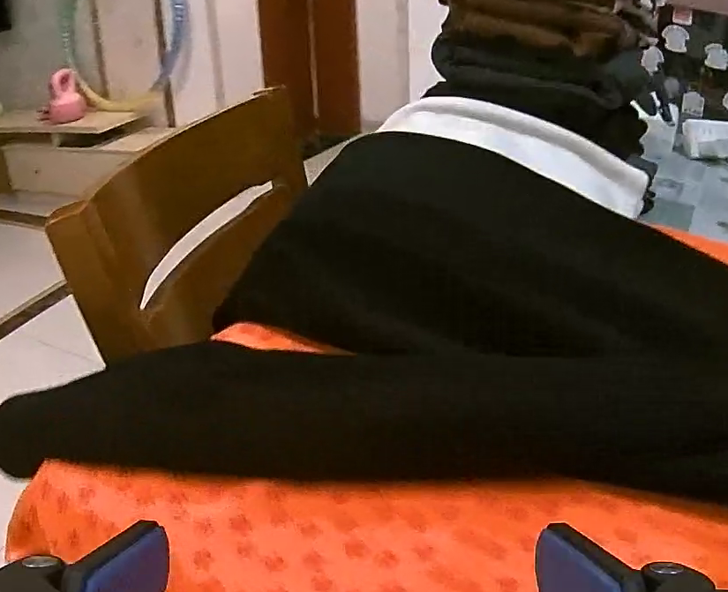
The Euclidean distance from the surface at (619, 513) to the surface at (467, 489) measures 3 inches.
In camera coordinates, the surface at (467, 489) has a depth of 13 inches.
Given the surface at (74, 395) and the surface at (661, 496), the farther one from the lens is the surface at (74, 395).
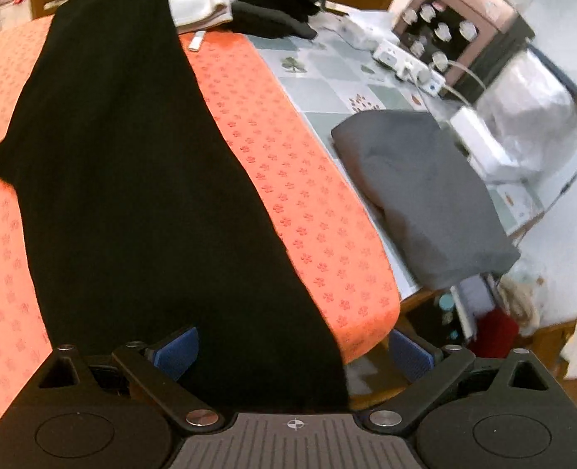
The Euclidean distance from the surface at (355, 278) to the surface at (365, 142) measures 7 inches.
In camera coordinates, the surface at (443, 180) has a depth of 15 inches.
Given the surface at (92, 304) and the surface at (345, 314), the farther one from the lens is the surface at (345, 314).
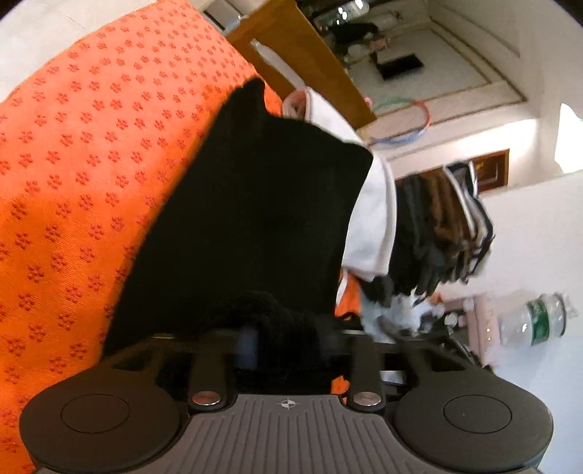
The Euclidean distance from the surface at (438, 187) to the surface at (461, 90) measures 120 inches.
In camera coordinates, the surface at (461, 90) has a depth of 91 inches.
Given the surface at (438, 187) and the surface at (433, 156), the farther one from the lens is the surface at (433, 156).
